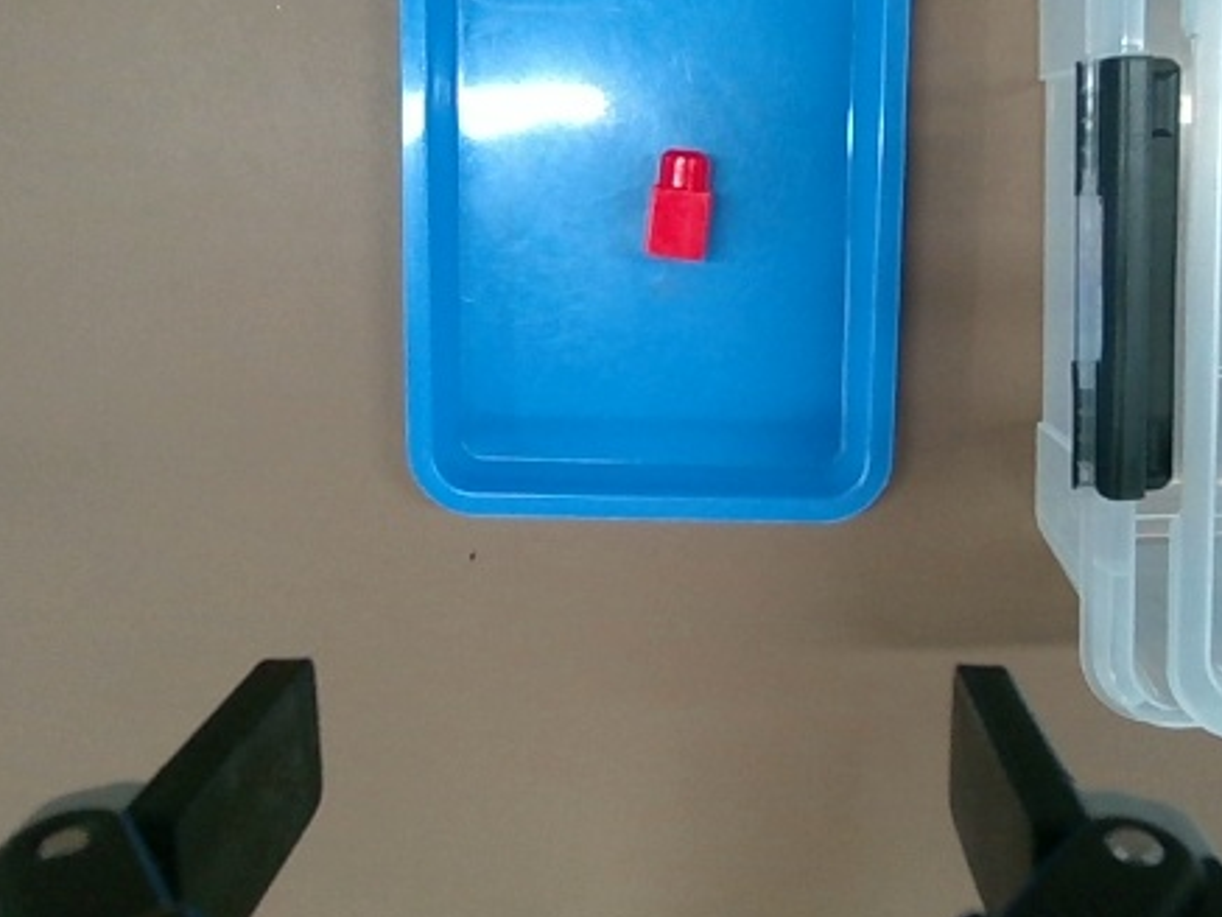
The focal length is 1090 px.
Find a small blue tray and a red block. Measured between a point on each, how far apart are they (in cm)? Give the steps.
Small blue tray: at (457, 197), depth ≈ 59.7 cm
Red block: at (686, 205), depth ≈ 56.6 cm
Gap in the image plane ≈ 12.7 cm
Depth gap = 59.7 - 56.6 = 3.1 cm
Distance = √(gap in the image plane² + depth gap²) = √(12.7² + 3.1²) = 13.1 cm
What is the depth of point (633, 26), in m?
0.588
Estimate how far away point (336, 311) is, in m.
0.607
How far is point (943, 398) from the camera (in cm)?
61.1
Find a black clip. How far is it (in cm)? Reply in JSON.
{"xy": [1133, 280], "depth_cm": 42.8}
